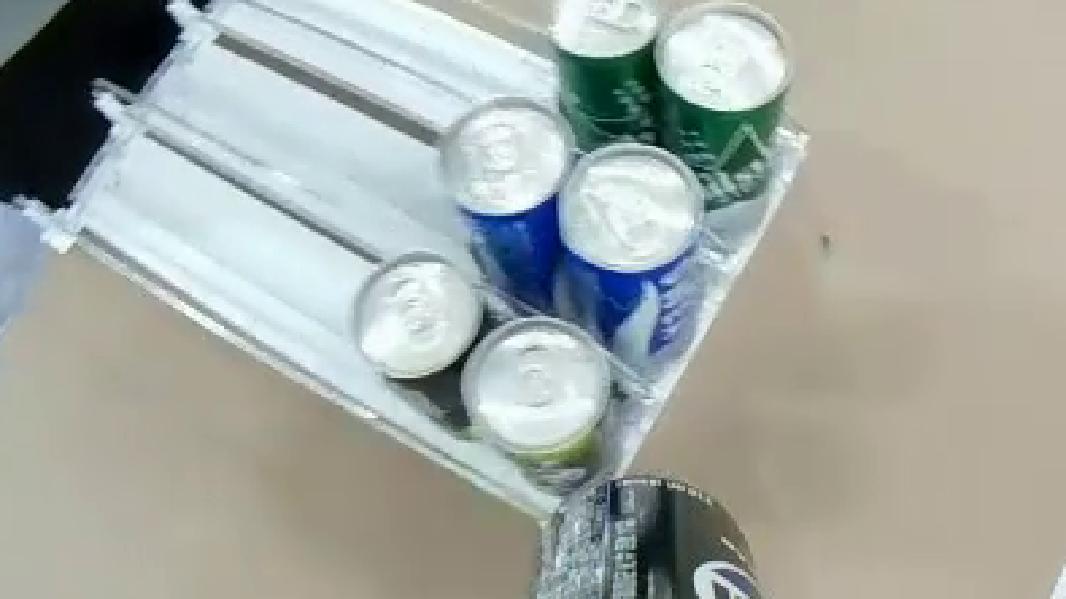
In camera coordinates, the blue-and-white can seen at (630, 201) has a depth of 35.0cm.
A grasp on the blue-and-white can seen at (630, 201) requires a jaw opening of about 4.6cm.
